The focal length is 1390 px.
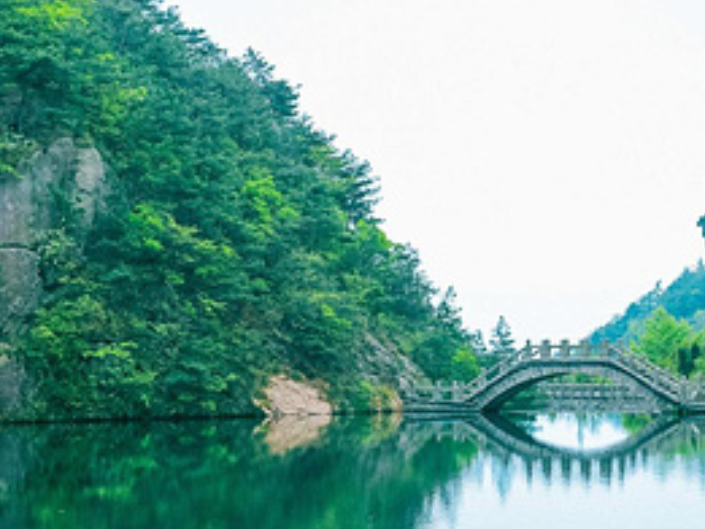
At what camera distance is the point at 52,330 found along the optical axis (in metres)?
43.3

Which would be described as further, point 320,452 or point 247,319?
point 247,319

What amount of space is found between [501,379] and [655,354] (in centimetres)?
2312

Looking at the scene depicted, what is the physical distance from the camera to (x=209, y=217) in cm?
5044

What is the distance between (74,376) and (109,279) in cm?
355

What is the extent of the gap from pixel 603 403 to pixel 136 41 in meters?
25.2

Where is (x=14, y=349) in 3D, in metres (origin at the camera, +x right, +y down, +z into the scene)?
(-10.18, 2.62, 43.24)

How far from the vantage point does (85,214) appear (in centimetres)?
4677

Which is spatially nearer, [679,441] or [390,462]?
[390,462]

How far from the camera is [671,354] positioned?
231 ft

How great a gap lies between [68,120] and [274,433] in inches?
524

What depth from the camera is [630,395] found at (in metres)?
59.6

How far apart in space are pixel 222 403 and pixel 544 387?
20215 millimetres

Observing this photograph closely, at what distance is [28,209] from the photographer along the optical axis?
4529cm

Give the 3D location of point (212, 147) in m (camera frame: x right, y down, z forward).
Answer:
(-5.27, -4.44, 53.74)

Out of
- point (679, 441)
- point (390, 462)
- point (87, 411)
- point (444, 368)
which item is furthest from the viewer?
point (444, 368)

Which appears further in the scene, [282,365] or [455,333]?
[455,333]

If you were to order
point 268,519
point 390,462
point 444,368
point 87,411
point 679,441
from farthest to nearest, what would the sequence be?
point 444,368 → point 87,411 → point 679,441 → point 390,462 → point 268,519

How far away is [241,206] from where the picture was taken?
5170 cm

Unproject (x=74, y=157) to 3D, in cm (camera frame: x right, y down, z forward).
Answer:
(-907, -348, 4691)

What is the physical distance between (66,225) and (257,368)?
8.60 metres

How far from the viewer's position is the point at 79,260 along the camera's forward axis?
150ft

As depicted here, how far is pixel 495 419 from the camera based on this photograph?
5290 centimetres
